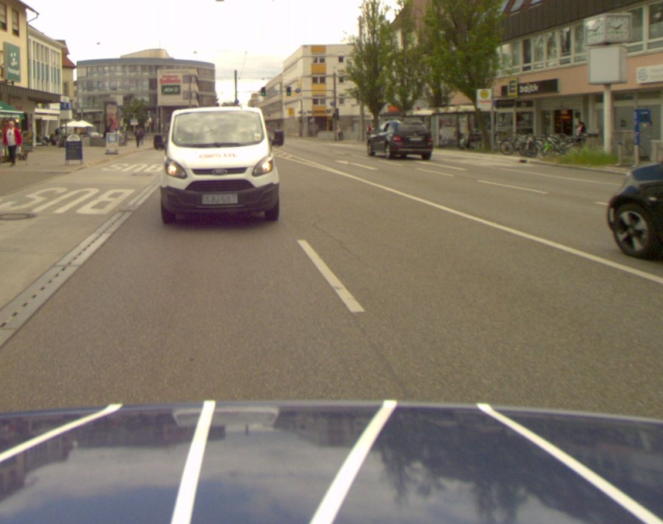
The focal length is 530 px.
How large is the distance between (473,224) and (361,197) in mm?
3547

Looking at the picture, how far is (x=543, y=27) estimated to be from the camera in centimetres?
3344

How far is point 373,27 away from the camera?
48.3m

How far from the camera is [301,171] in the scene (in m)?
18.9

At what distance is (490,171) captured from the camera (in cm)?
2003

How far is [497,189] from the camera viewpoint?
14.2 meters

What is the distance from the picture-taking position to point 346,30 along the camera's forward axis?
163 ft

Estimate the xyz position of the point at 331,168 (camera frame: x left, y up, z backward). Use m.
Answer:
(0.07, 3.37, -19.62)

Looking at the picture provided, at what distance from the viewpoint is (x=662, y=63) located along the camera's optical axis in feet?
86.5

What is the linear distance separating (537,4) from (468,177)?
76.0 ft

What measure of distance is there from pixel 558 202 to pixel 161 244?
8.14 m

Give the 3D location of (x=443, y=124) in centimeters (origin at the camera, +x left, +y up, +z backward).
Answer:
(-723, 925, -3707)

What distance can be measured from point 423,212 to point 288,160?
14.9 m

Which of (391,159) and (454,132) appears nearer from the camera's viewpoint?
(391,159)

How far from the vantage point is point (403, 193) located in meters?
12.8

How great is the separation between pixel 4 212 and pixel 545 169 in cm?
1825

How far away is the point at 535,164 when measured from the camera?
938 inches

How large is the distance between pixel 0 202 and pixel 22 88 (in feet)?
62.4

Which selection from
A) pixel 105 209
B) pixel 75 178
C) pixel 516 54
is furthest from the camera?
pixel 516 54

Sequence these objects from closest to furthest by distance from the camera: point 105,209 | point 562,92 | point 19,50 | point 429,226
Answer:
1. point 429,226
2. point 105,209
3. point 19,50
4. point 562,92

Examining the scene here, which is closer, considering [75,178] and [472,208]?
[472,208]

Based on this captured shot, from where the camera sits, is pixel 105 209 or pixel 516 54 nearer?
pixel 105 209

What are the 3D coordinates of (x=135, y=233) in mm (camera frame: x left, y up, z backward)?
(3221, 412, -8488)
